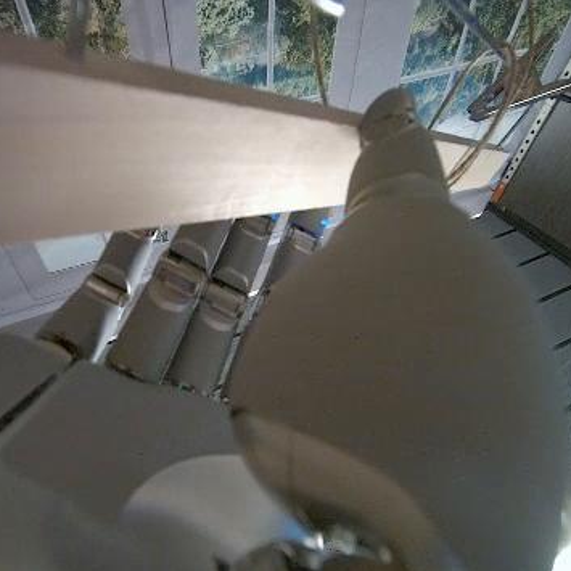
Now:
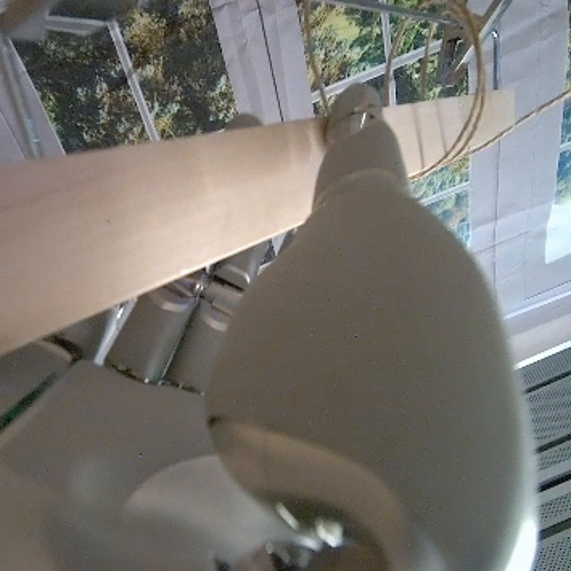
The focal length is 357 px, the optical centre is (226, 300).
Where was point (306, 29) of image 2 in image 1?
out of view
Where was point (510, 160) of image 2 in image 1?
[362, 80]
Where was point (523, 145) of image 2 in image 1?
[374, 69]
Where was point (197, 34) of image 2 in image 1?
out of view
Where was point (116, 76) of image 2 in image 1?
out of view
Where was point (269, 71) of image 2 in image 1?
out of view
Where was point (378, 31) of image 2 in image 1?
out of view
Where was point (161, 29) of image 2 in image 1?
out of view
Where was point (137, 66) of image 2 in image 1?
out of view
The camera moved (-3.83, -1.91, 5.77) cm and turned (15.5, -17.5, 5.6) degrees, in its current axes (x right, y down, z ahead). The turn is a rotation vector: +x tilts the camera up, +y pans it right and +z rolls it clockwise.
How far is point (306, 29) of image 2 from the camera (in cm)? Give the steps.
Same point in image 1: out of view, so can't triangulate
Depth: about 44.9 cm
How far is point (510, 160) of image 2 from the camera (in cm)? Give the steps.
Same point in image 1: (362, 80)
Lens distortion: small, but non-square pixels can throw off triangulation
Depth: about 57.5 cm
